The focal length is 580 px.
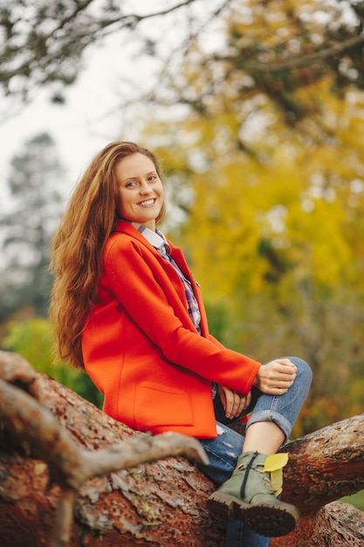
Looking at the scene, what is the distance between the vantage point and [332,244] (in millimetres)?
12078

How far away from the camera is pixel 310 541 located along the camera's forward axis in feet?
7.77

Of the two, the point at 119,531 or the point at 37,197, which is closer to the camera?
the point at 119,531

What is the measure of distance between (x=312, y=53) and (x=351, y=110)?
324 inches

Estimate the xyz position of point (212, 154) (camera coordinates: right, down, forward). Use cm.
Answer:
(80, -312, 1514)

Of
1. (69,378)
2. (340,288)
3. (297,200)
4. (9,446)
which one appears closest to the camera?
(9,446)

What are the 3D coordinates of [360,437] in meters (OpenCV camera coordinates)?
(0.64, 0.59, 2.07)

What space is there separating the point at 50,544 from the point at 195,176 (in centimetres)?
1424

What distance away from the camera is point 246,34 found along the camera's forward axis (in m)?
7.28

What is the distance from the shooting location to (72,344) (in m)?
2.40

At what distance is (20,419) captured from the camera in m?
1.32

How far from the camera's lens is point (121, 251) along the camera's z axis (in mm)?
2211

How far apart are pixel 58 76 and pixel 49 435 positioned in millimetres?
4069

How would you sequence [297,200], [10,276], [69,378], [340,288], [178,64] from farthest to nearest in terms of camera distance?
[10,276]
[297,200]
[340,288]
[69,378]
[178,64]

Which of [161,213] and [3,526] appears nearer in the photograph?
[3,526]

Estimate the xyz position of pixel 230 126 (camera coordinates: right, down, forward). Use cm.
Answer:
(123, -369, 1450)

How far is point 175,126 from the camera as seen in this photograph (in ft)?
46.0

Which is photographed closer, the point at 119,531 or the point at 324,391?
the point at 119,531

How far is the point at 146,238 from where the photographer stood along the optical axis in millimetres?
2406

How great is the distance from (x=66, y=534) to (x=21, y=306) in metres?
28.1

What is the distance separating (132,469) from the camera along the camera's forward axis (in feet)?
6.11

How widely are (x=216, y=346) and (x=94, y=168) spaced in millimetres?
916

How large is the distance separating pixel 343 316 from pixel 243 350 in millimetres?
1639
